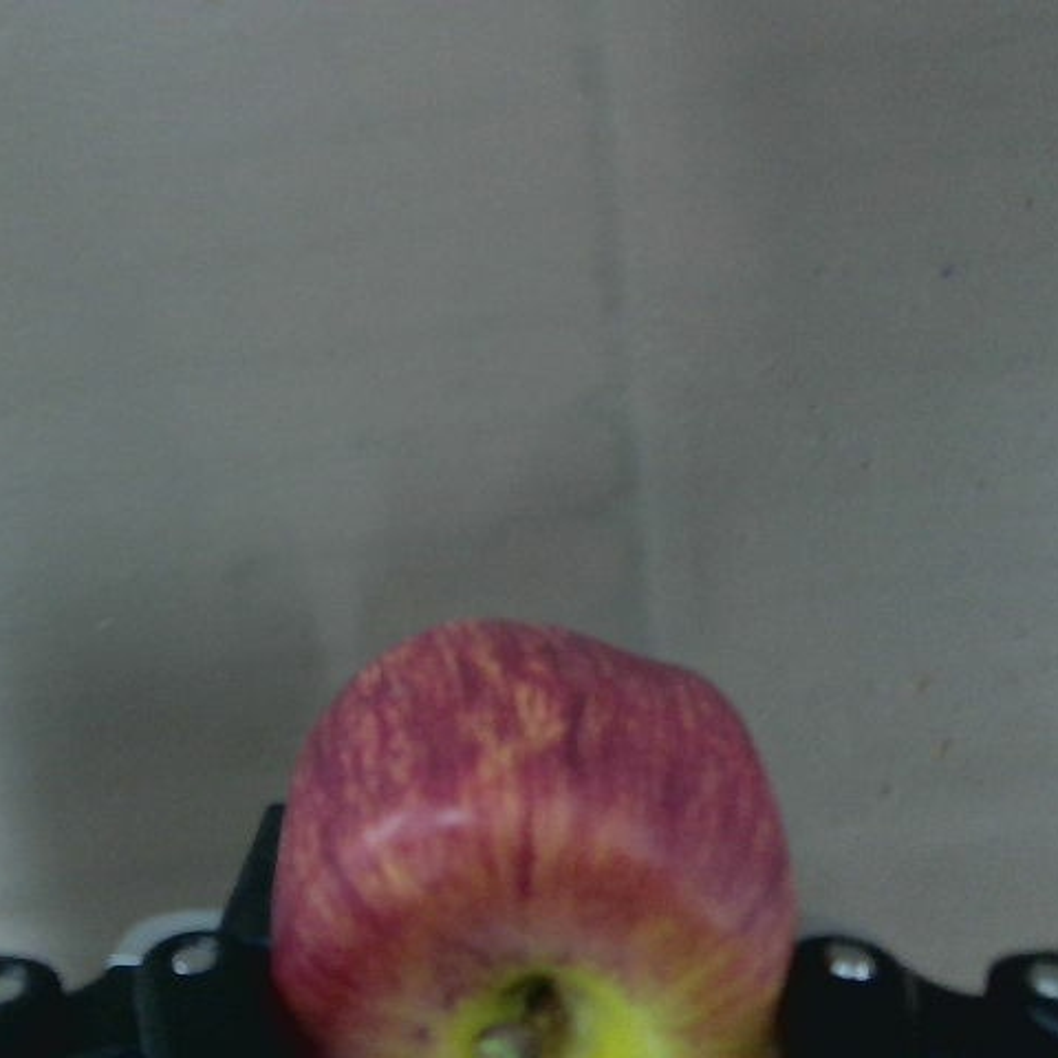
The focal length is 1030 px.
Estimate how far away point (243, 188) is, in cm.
20.9
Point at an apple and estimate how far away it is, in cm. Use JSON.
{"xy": [534, 865], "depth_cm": 10.0}
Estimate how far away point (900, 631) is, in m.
0.220
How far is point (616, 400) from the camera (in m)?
0.214
